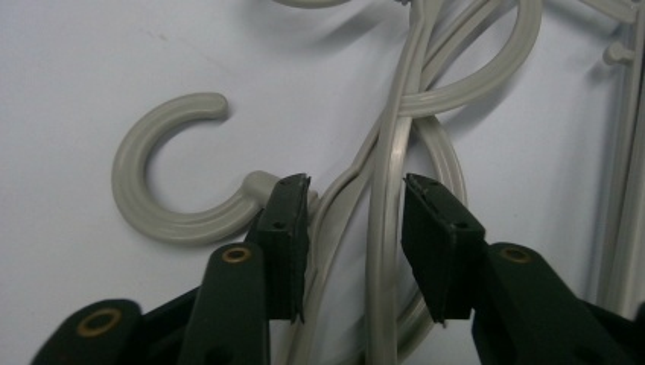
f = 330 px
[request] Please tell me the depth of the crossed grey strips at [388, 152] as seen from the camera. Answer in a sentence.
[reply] The crossed grey strips at [388, 152] lies at roughly 112mm from the camera.
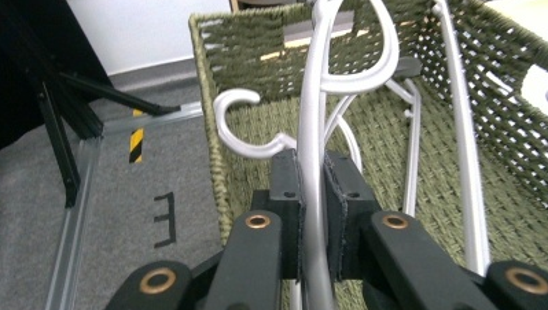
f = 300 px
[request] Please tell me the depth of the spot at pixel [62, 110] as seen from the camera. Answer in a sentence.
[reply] The spot at pixel [62, 110] lies at roughly 1127mm from the camera.
